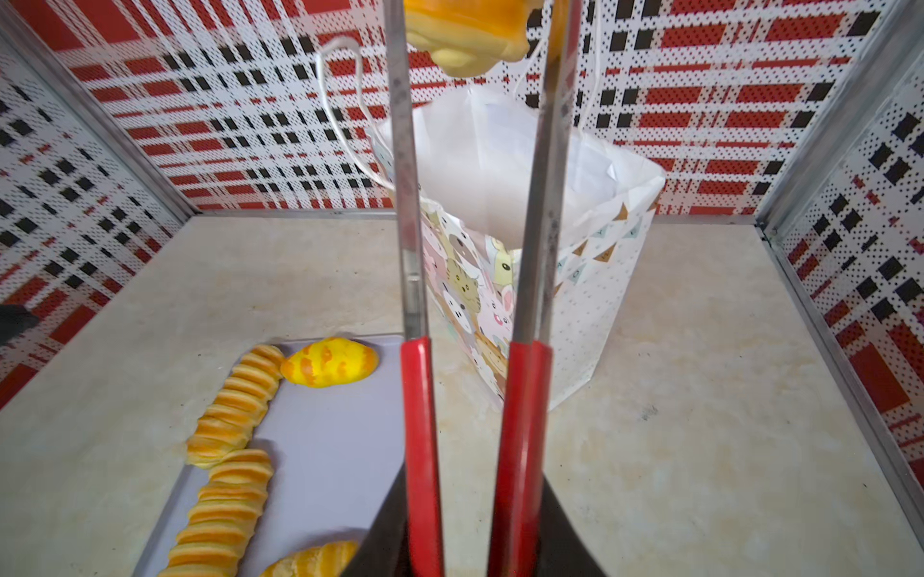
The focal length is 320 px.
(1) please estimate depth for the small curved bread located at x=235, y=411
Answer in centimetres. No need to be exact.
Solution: 39 cm
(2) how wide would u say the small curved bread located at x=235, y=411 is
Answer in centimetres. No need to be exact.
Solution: 6 cm
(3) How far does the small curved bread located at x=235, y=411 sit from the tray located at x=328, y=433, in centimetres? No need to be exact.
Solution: 11 cm
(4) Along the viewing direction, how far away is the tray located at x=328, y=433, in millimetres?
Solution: 397 mm
